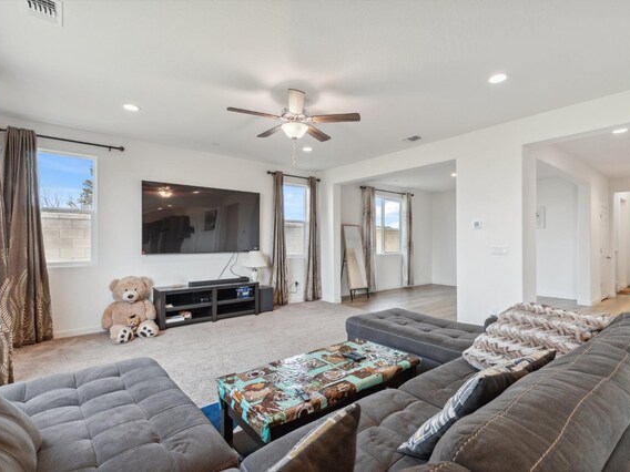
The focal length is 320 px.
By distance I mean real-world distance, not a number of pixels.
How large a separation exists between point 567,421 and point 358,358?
5.02ft

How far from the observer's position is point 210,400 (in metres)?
2.42

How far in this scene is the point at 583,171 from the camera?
5.31m

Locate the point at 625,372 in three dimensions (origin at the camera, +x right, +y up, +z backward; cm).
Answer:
(95, -42, -93)

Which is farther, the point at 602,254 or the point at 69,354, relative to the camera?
the point at 602,254

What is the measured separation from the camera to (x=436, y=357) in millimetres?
2231

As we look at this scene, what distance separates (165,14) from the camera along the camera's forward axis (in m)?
2.05

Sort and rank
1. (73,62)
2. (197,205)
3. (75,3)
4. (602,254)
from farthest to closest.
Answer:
(602,254)
(197,205)
(73,62)
(75,3)

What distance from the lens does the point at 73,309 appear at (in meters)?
4.16

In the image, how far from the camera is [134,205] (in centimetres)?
459

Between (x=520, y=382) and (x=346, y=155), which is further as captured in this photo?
(x=346, y=155)

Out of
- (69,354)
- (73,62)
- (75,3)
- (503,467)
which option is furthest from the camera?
(69,354)

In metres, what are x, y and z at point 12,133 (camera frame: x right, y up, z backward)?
(-3.43, 1.17, -3.72)

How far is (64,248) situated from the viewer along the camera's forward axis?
13.6ft

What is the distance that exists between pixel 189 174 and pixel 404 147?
338 centimetres

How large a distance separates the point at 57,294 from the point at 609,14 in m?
5.90

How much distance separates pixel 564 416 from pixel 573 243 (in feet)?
23.1

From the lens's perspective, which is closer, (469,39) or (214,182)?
(469,39)

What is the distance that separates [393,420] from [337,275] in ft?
16.4

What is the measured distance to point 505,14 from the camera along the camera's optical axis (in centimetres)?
195

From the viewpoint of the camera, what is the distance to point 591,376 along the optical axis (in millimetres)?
888

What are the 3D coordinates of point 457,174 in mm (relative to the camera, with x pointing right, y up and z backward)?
(1932, 831, -4193)

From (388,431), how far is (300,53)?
2.49 meters
